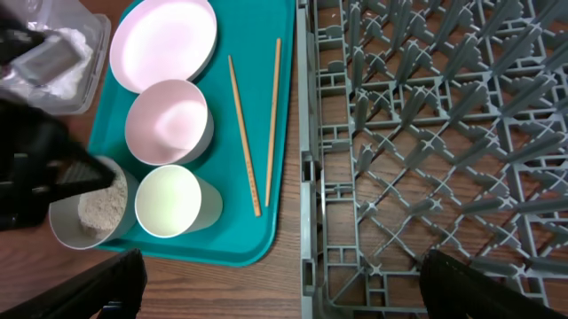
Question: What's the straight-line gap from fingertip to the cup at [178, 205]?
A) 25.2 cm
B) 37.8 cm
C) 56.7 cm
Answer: A

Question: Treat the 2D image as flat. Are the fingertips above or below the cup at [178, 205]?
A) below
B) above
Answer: A

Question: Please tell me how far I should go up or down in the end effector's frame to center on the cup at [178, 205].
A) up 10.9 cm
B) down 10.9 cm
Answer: B

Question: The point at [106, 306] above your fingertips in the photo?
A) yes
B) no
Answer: B

